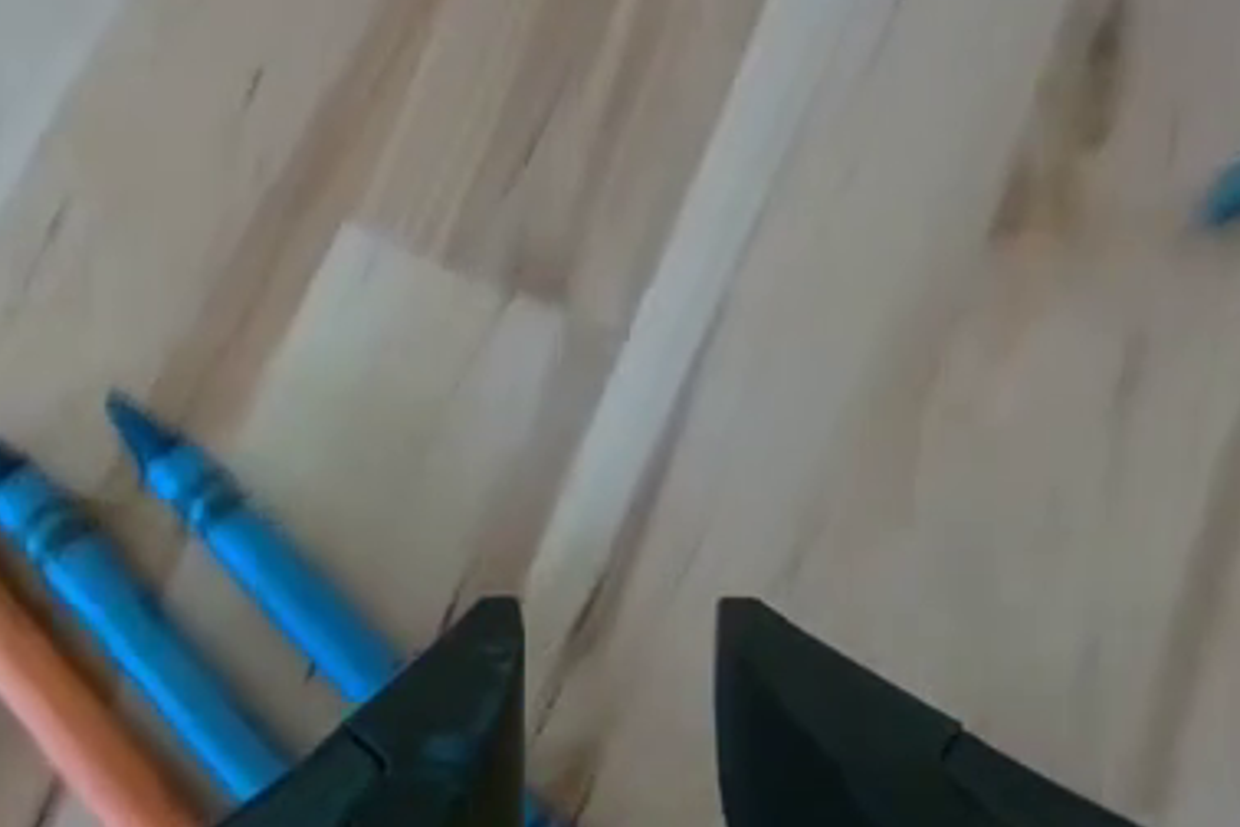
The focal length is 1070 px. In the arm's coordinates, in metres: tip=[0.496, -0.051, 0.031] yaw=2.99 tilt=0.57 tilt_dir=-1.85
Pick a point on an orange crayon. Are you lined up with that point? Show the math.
Orange crayon: at (14, 657)
Going straight down, the gripper lands at: (587, 666)
Error right in the image ~ -0.073 m
Error up in the image ~ 0.001 m
Image right, in the arm's axes = (cos(yaw), sin(yaw)) = (cos(2.99), sin(2.99)) = (-0.989, 0.151)
Image up, in the arm's axes = (-sin(yaw), cos(yaw)) = (-0.151, -0.989)
Move = error right * image right + error up * image up = -0.073 * (-0.989, 0.151) + 0.001 * (-0.151, -0.989) = (0.072, -0.012) m
Goal = tip + move = (0.496, -0.051) + (0.072, -0.012) = (0.568, -0.063) m
Length of the move = sqrt(0.072**2 + (-0.012)**2) = 0.073 m
Lined up (within 0.02 m)? 0.073 >= 0.02, so no
